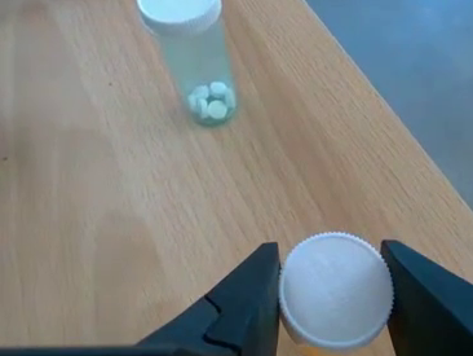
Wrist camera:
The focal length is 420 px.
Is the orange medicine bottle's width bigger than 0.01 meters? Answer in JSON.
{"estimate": true}
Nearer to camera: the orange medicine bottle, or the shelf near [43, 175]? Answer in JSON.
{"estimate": "orange medicine bottle"}
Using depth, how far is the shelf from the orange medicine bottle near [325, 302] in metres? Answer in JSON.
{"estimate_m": 0.144}
